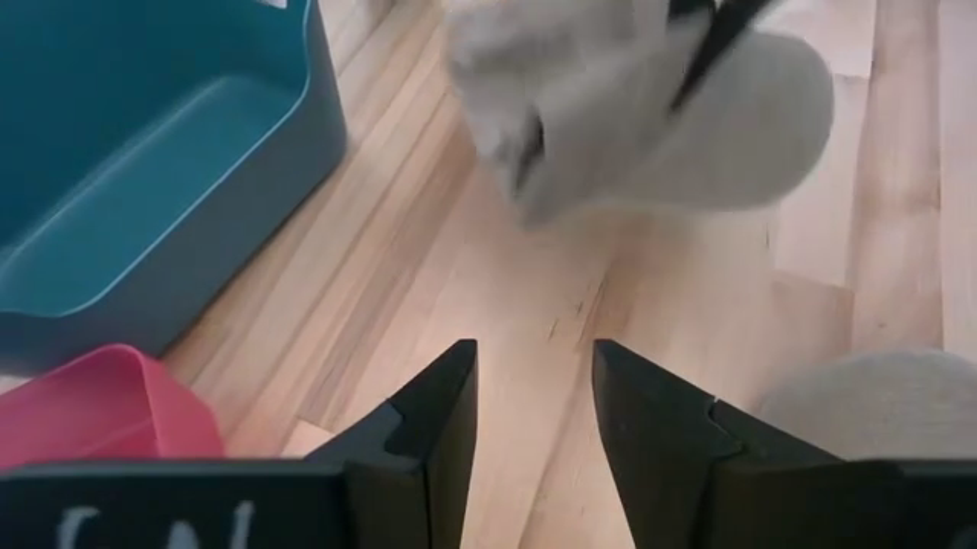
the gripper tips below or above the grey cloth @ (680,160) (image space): below
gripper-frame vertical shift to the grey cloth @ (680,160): up: 31 mm
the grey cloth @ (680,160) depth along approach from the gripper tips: 122 mm
